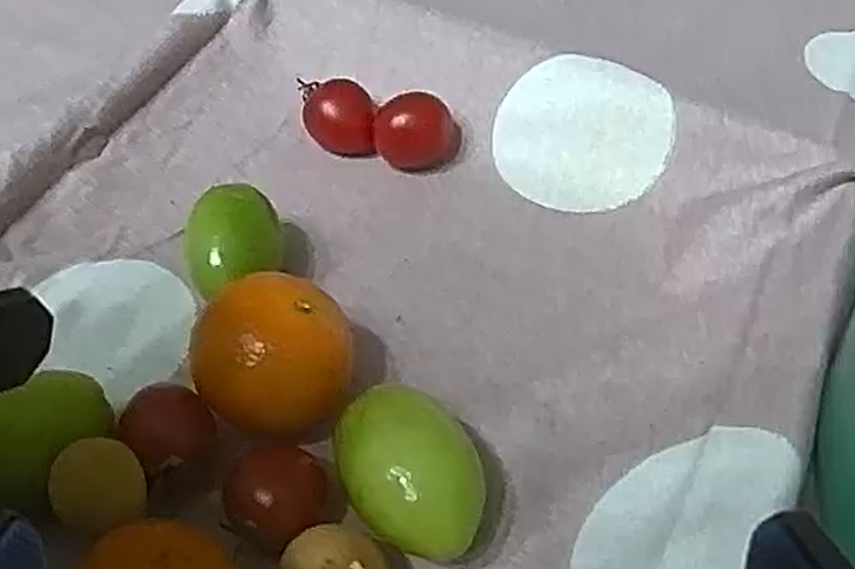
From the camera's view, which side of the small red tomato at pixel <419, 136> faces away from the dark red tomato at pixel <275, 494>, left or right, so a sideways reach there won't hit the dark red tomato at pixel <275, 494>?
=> right
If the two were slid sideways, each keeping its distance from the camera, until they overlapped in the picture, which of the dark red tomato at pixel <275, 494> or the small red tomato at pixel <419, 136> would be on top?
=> the dark red tomato
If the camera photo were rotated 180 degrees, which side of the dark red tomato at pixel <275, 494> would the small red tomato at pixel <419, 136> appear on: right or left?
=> left
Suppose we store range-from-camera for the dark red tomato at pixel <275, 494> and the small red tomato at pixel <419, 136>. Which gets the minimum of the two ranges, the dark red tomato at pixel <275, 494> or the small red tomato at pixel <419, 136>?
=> the dark red tomato
